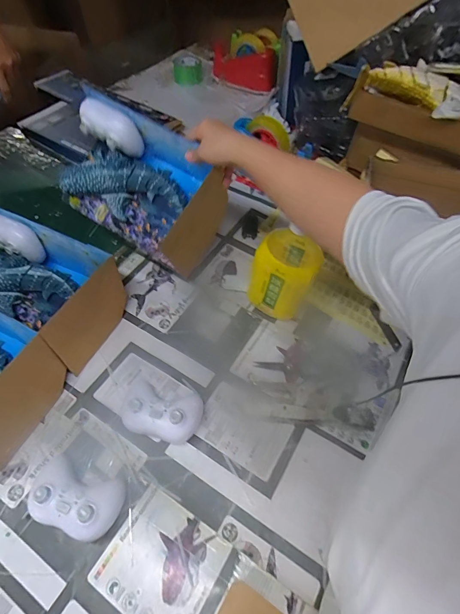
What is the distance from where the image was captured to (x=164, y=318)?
0.61 m

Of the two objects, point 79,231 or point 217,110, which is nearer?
point 79,231

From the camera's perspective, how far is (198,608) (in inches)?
15.20

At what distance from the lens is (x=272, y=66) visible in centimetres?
105.9

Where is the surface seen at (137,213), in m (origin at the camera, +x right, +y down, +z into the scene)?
(-0.161, -0.163, 0.594)

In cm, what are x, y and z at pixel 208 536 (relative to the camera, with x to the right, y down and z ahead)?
(-2.7, 28.4, 42.3)

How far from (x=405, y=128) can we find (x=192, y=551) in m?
0.76

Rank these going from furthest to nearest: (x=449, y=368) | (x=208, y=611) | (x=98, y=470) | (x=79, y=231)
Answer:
(x=79, y=231)
(x=98, y=470)
(x=208, y=611)
(x=449, y=368)

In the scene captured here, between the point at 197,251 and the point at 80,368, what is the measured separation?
386 millimetres

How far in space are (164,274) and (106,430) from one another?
0.30m

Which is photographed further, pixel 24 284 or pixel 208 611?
pixel 24 284

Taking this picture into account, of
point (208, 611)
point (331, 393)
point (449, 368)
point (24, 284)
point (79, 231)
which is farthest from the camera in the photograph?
point (79, 231)

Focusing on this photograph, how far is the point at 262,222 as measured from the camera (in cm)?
74.2

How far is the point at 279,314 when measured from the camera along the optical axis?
1.904 feet

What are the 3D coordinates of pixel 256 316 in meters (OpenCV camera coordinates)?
(0.048, 0.017, 0.612)

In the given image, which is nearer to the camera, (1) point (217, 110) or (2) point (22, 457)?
(2) point (22, 457)

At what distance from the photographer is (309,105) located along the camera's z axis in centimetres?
78.6

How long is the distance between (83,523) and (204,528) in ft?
0.47

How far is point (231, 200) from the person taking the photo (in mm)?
756

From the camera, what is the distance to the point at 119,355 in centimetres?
56.9

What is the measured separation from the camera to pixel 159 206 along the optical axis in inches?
23.03

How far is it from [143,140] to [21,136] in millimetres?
610

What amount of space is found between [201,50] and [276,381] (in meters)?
1.34
